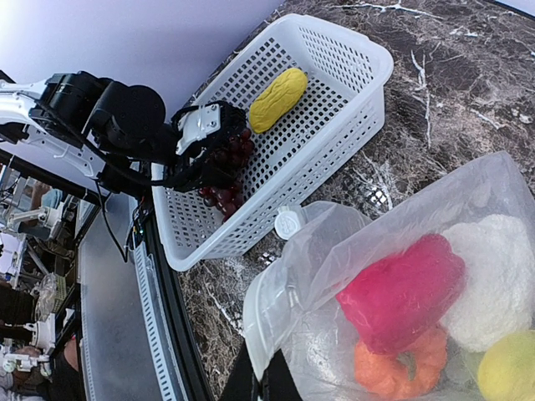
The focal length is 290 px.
[request] Which half of the picture (left or right) would you mask so that the part of the bag @ (x=474, y=242) disappears?
[reply] right
[request] If this scene were split into depth-ordered layers for compositing, would the layer for the orange pumpkin sit above the layer for the lumpy yellow fruit @ (x=287, y=89)?
[reply] yes
[request] In image terms, which way, left or right, should the gripper shift to go from the orange pumpkin over to the lumpy yellow fruit @ (x=287, y=89)?
[reply] left
[request] Which word wrongly describes where the lumpy yellow fruit @ (x=287, y=89) is relative to the orange pumpkin, left or right?
[reply] right
[request] If they were exactly equal in size, which would fill less of the frame: the orange pumpkin or the lumpy yellow fruit @ (x=287, y=89)?
[reply] the lumpy yellow fruit
